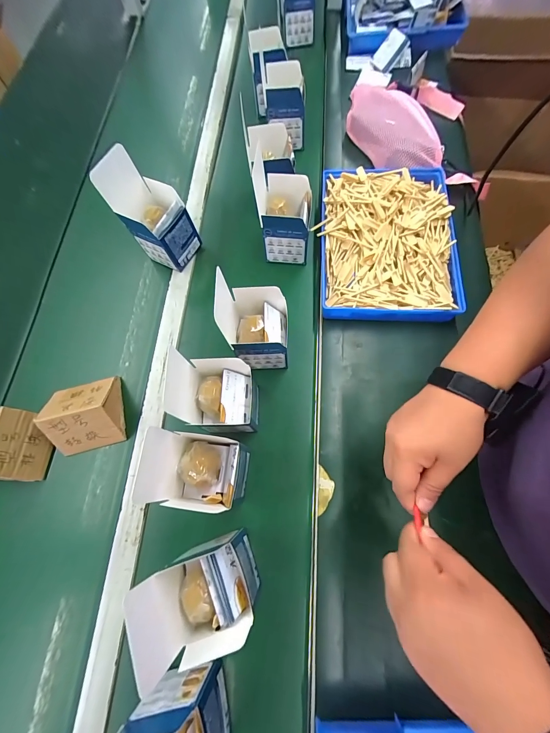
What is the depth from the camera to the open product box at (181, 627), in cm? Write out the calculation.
Edge pixels: (127, 643), (259, 576)
Real size across the view ≈ 17.4 cm
Apparent size = √((259 - 127)² + (643 - 576)²) = 148 px
Focal length ≈ 300 px
Depth = focal length · real size / apparent size = 300 · 17.4 / 148 = 35.3 cm
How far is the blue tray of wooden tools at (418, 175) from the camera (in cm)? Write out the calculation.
Edge pixels: (413, 168), (413, 321)
Real size across the view ≈ 28.2 cm
Apparent size = 321 - 168 = 153 px
Depth = focal length · real size / apparent size = 300 · 28.2 / 153 = 55.3 cm
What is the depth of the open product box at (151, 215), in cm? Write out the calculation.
Edge pixels: (105, 153), (190, 260)
Real size across the view ≈ 24.1 cm
Apparent size = √((190 - 105)² + (260 - 153)²) = 137 px
Depth = focal length · real size / apparent size = 300 · 24.1 / 137 = 52.8 cm
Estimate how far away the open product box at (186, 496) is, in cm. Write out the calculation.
Edge pixels: (138, 464), (246, 481)
Real size across the view ≈ 14.5 cm
Apparent size = √((246 - 138)² + (481 - 464)²) = 109 px
Depth = focal length · real size / apparent size = 300 · 14.5 / 109 = 39.9 cm
